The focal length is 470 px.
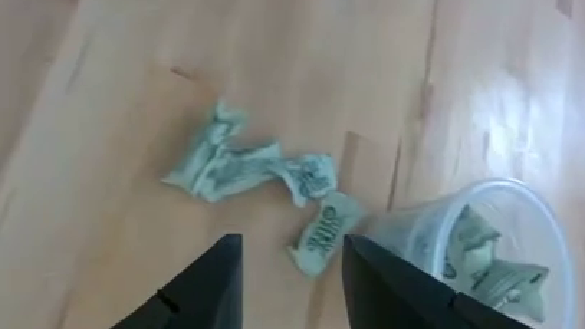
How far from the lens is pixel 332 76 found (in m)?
0.313

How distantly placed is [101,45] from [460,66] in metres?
0.269

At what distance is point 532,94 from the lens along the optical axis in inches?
16.52

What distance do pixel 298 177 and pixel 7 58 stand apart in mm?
160

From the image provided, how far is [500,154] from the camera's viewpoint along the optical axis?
38.6 centimetres

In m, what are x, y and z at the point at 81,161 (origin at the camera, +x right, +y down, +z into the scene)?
(-0.105, -0.001, 0.226)

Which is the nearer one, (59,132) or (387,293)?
(387,293)

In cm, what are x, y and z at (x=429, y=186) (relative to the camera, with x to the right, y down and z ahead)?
(9.6, 1.6, 34.2)

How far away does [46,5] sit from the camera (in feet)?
0.753

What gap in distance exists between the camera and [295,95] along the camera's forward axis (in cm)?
29.6

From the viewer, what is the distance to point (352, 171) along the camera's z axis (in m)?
0.309

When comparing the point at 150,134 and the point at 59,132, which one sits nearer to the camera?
the point at 59,132

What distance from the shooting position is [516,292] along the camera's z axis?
253mm

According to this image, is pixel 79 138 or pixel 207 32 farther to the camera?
pixel 207 32

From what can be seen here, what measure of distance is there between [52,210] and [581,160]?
438mm

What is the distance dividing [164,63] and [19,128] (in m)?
0.082

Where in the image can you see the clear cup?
[479, 255]

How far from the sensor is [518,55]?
0.417 meters
